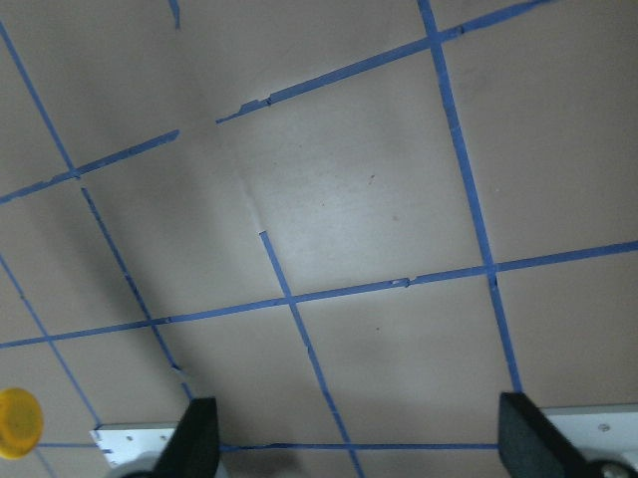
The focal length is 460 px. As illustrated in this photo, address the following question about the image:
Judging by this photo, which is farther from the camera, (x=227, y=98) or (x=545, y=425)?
(x=227, y=98)

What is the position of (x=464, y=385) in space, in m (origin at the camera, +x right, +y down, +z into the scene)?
(0.176, 0.178, 0.567)

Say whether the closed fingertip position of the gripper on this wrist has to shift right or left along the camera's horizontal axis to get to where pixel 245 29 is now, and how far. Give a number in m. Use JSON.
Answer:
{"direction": "left", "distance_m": 0.088}

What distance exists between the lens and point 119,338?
28.54 inches

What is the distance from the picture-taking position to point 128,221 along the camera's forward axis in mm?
622

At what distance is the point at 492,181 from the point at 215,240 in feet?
1.10

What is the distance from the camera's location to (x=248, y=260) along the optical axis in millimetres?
587

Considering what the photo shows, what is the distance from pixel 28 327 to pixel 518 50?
0.83 metres

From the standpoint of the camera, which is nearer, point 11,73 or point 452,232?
point 452,232

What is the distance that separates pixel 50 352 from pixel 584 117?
85.6cm

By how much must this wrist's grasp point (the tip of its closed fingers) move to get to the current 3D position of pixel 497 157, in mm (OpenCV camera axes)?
(159, -138, 286)

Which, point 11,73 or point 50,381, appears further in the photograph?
point 50,381

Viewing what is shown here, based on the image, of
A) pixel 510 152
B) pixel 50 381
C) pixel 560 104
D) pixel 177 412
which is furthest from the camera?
pixel 50 381

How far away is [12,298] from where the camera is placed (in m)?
0.77

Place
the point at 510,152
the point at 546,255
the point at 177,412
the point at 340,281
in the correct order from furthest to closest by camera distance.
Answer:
the point at 177,412
the point at 340,281
the point at 546,255
the point at 510,152

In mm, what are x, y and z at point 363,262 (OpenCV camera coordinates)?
(50, 25, 538)

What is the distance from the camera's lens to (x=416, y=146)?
46.6 centimetres

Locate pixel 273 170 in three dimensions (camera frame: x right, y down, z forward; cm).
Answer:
(-5.3, -7.9, 52.4)

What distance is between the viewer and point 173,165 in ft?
1.85

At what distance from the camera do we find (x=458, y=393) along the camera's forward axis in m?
0.57

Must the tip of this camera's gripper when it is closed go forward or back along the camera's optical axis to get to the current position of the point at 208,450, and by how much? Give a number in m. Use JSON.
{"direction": "back", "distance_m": 0.026}

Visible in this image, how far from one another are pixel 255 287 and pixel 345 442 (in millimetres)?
270

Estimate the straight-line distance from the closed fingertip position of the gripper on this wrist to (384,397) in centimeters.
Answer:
48.2

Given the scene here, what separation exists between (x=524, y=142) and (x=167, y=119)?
387mm

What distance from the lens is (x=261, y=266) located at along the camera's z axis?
584mm

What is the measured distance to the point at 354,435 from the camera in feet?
2.16

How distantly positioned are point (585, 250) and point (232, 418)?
0.55 meters
